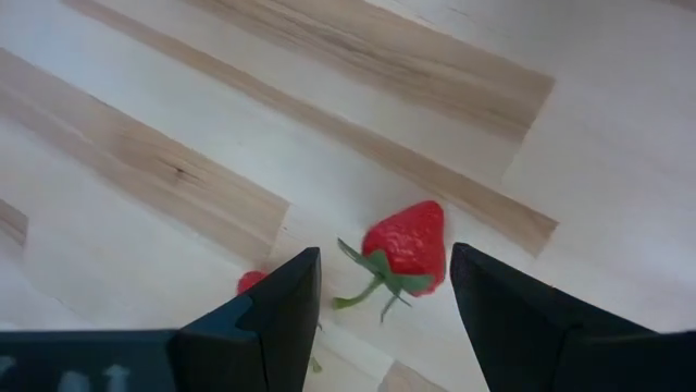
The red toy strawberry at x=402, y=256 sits 1 cm from the gripper's fingertips.
